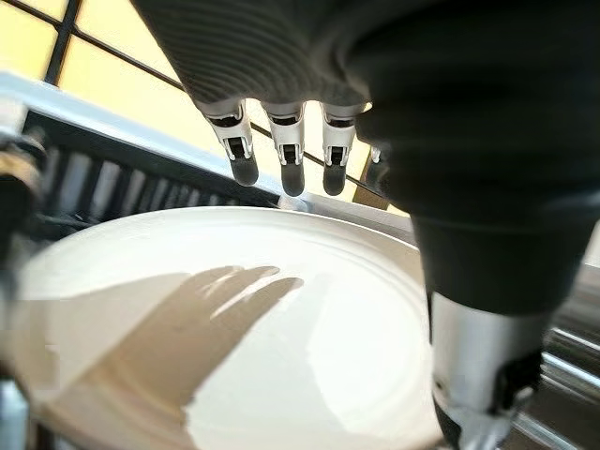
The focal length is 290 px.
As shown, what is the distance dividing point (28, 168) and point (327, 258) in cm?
22.2

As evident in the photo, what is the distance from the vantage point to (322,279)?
0.204 metres

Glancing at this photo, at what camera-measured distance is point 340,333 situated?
0.171 metres

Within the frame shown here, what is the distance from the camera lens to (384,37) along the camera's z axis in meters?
0.051

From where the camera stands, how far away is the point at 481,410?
0.244ft

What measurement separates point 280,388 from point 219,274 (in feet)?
0.292

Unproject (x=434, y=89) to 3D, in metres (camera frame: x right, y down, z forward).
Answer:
(0.022, -0.026, 0.050)

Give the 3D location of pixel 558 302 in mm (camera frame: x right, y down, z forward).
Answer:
(53, 13, 62)

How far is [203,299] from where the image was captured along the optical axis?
173 mm

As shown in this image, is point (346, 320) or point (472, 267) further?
point (346, 320)

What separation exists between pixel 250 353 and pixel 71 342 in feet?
0.255

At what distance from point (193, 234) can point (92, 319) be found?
87mm

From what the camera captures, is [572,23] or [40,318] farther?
[40,318]

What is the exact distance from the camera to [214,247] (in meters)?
0.213

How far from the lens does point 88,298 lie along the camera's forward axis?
15.2cm

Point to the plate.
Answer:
(235, 356)

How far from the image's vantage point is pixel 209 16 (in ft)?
0.207

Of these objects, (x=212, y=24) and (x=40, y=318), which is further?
(x=40, y=318)
